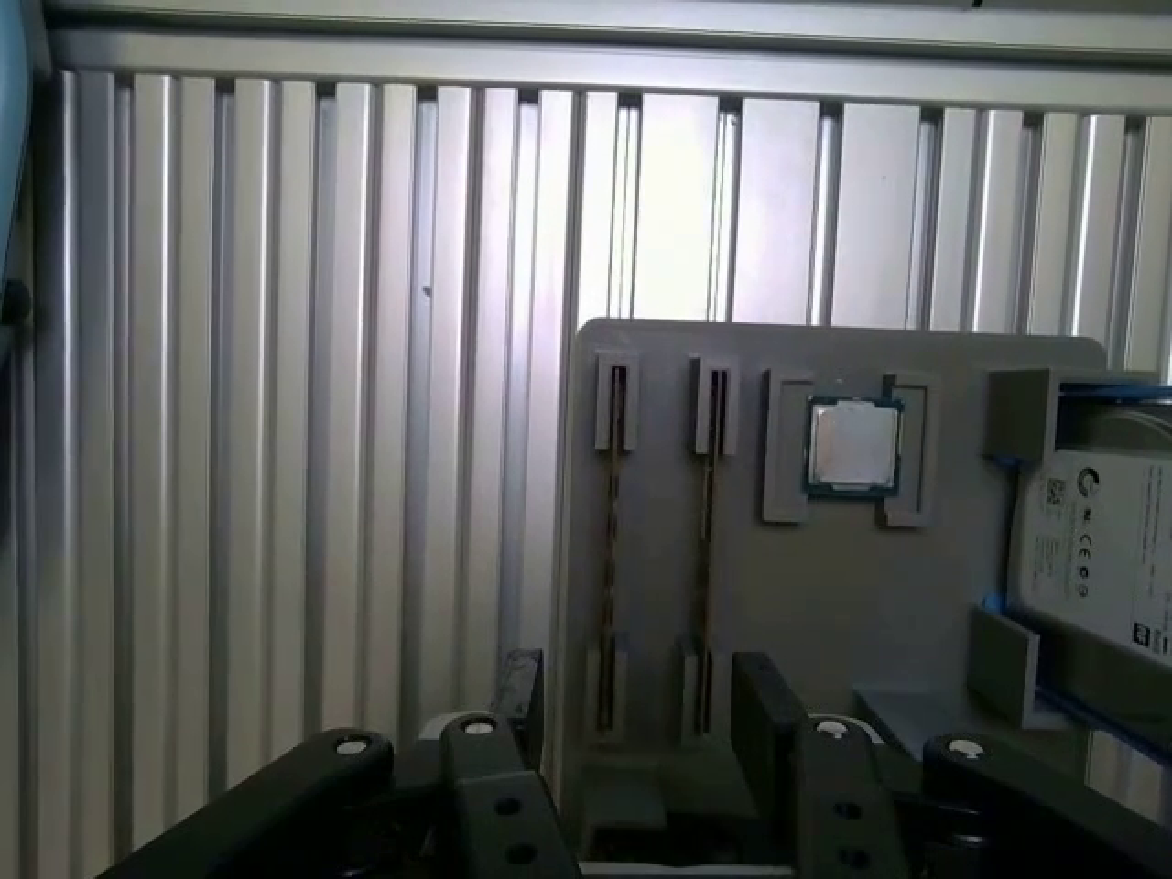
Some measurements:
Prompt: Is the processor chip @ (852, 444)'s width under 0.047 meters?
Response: yes

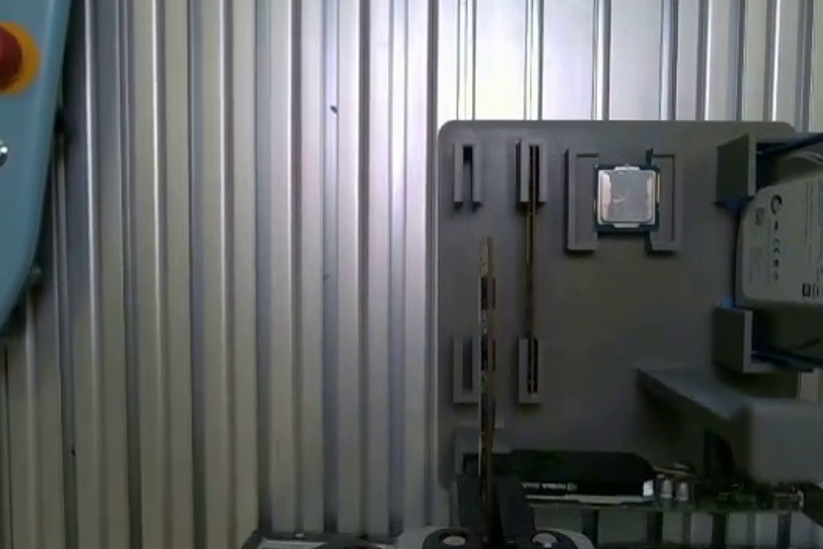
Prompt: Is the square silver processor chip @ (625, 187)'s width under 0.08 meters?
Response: yes

